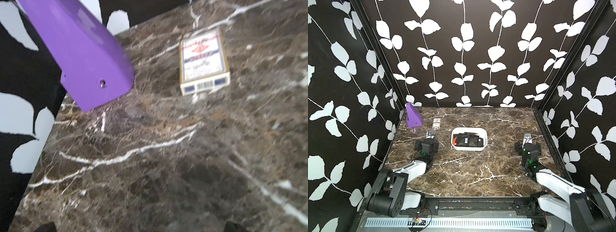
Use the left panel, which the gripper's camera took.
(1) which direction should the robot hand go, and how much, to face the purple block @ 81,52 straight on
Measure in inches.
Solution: left 3.1 inches / up 3.0 inches
